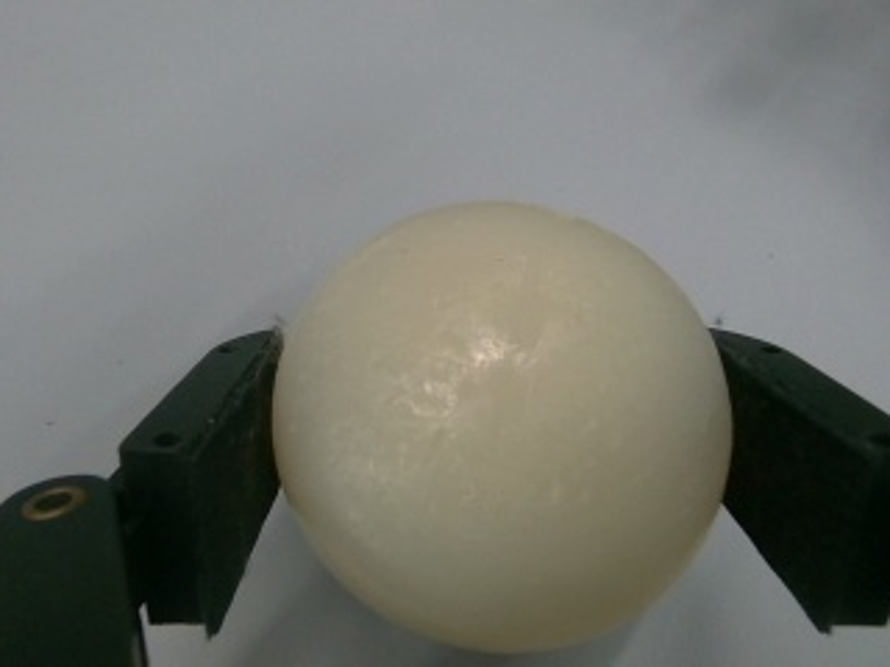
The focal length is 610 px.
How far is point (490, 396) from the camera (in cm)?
7.2
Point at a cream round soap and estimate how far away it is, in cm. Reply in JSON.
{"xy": [502, 396], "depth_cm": 7.2}
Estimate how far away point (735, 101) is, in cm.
17.6
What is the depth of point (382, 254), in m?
0.09
